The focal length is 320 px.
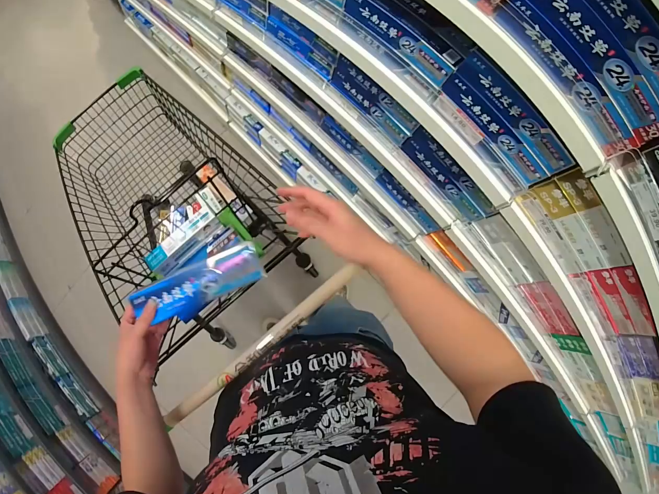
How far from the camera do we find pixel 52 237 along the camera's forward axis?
1186mm

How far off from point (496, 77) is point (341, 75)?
1.204ft

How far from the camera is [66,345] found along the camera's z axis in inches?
44.63

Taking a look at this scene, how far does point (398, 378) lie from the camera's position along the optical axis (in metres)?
0.38

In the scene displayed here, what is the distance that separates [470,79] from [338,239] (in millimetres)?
310

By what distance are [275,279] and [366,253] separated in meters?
0.95

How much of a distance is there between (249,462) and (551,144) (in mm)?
542

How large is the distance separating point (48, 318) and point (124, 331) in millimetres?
1269

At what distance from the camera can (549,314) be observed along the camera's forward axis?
0.64m

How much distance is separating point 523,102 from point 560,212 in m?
0.20

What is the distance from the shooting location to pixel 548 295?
61.4 centimetres

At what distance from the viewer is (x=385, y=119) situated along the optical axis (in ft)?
2.12

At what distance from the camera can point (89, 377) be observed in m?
1.13

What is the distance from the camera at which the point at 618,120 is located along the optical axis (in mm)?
243

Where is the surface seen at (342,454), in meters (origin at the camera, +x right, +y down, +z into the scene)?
(0.013, 0.194, 0.255)

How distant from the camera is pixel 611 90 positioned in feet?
0.74

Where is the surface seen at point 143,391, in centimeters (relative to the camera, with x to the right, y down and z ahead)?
(-28.3, 22.4, 39.6)

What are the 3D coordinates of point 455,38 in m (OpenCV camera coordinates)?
(0.210, -0.343, 0.420)
